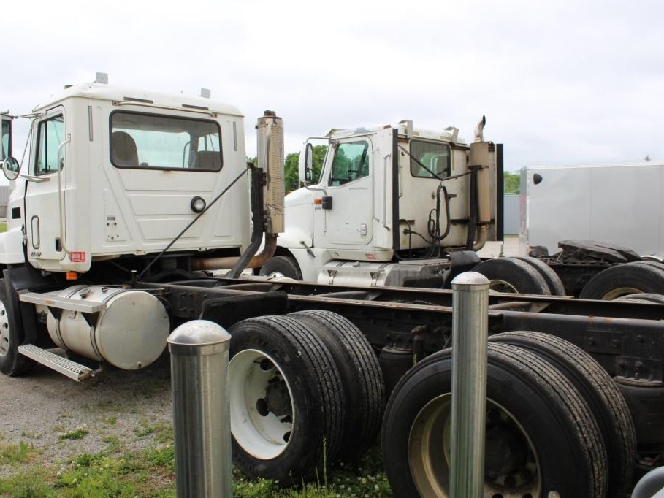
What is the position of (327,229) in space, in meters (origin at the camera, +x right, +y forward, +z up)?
(-0.06, 9.17, 0.28)

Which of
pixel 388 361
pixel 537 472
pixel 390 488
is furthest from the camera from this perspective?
pixel 388 361

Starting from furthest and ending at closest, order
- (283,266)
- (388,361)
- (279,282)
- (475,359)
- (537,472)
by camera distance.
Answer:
(283,266) → (279,282) → (388,361) → (537,472) → (475,359)

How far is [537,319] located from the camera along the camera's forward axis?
346 cm

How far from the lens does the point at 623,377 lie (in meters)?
3.16

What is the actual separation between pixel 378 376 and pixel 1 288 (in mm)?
4761

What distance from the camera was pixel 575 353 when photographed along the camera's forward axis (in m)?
2.97

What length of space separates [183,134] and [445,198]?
395 cm

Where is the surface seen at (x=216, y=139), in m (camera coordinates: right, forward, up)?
(-1.22, 6.70, 1.16)

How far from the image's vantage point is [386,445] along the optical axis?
3.11m

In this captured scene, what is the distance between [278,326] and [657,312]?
7.67 ft

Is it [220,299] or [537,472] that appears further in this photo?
[220,299]

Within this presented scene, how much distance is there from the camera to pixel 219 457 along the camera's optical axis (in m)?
1.89

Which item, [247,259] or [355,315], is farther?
[247,259]

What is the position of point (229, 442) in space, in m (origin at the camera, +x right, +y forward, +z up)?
(-0.31, 1.94, -0.59)

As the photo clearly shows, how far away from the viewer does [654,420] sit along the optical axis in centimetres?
296

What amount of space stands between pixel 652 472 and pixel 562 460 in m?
1.11

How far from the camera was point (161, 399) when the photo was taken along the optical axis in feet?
18.8

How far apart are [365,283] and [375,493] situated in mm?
5114

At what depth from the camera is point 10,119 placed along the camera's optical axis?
6.50m

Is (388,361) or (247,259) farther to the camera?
(247,259)

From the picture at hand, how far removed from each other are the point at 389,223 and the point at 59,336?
4.22m

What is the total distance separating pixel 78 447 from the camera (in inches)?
179
